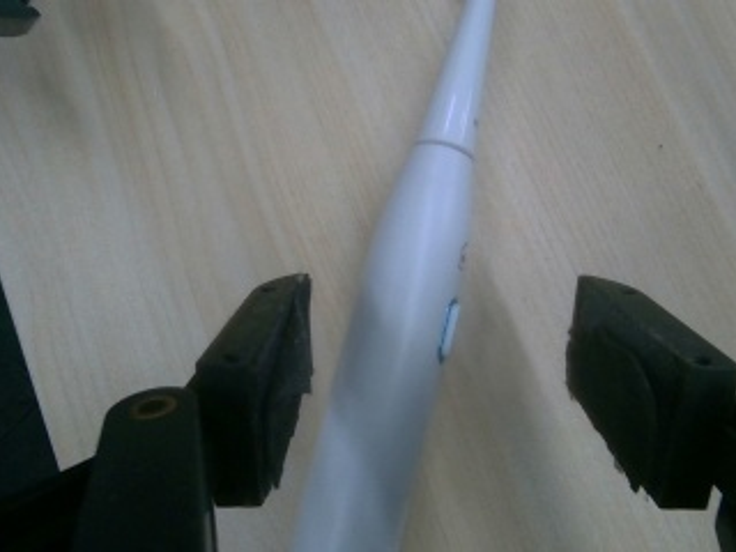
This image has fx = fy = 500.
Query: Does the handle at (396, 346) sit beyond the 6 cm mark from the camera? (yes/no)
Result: Yes.
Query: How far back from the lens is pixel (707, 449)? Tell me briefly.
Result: Its depth is about 6.6 cm.
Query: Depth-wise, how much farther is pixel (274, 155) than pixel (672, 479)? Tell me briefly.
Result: 7.5 cm farther.
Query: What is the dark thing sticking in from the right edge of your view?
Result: one of your gripper's fingers
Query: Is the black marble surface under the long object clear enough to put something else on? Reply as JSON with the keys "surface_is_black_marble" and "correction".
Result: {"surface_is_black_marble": false, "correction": "The surface is not black marble; it is light-coloured with a wood grain, and there is open space around the long object."}
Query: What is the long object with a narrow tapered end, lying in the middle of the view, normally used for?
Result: It looks like an electric toothbrush, which is used for cleaning teeth.
